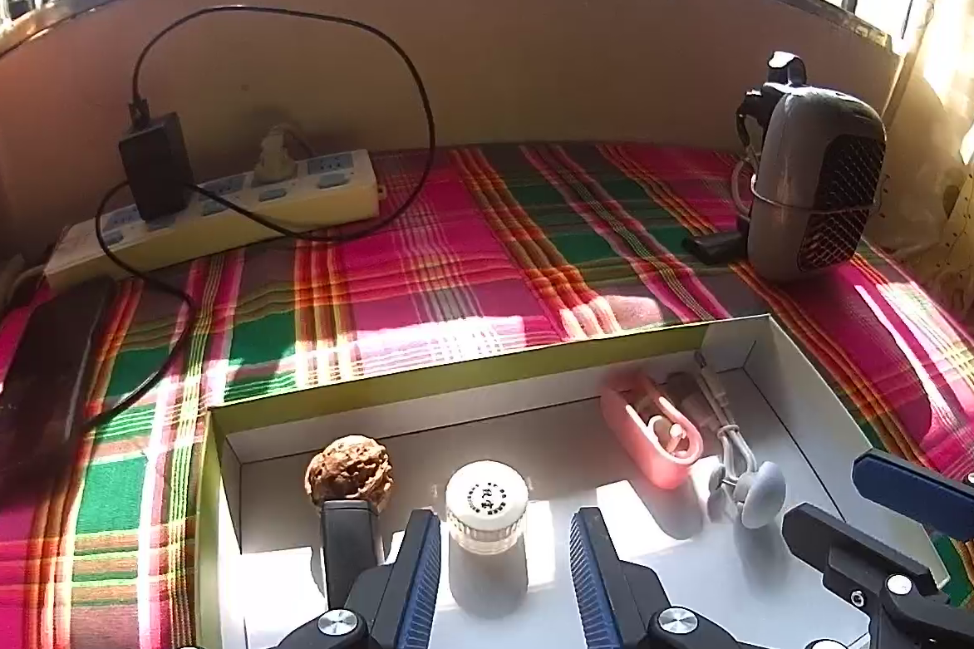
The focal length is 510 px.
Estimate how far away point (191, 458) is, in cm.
18.6
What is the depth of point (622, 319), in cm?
25.8
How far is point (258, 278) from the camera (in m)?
0.27
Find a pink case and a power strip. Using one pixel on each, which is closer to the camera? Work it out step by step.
Pink case: pixel (662, 468), depth ≈ 18.6 cm
Power strip: pixel (335, 190), depth ≈ 30.2 cm
Depths: 18.6 < 30.2
Closer: pink case
